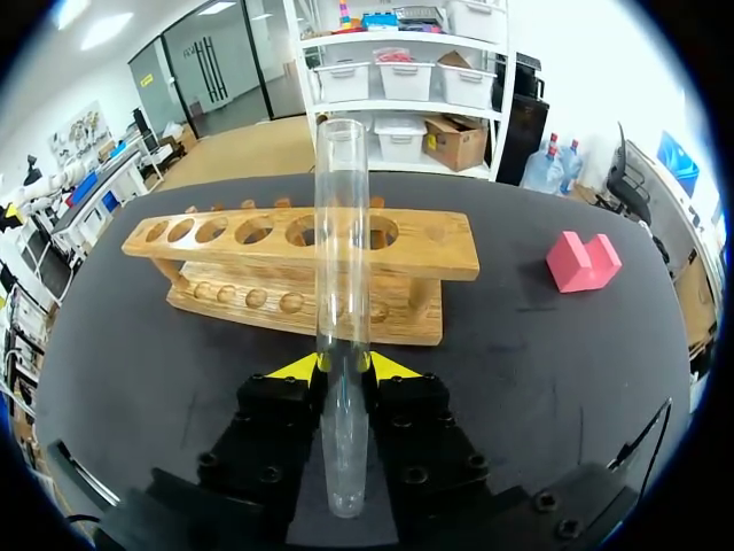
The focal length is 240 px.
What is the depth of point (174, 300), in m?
0.182
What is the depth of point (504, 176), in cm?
140.5
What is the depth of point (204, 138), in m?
2.990
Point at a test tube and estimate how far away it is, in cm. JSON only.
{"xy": [342, 183], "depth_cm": 9.1}
